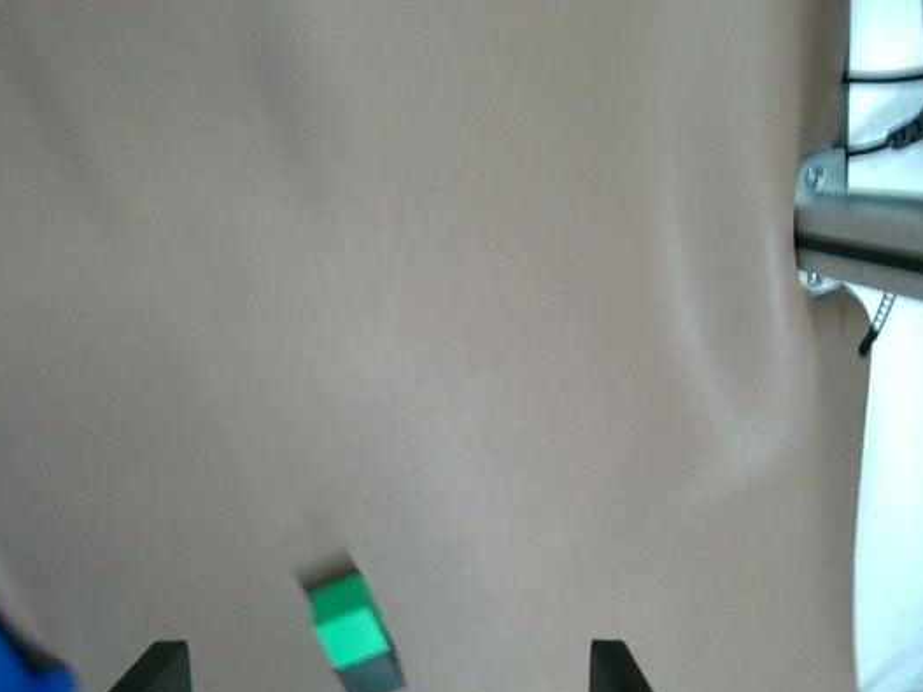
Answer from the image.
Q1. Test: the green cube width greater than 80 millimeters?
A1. no

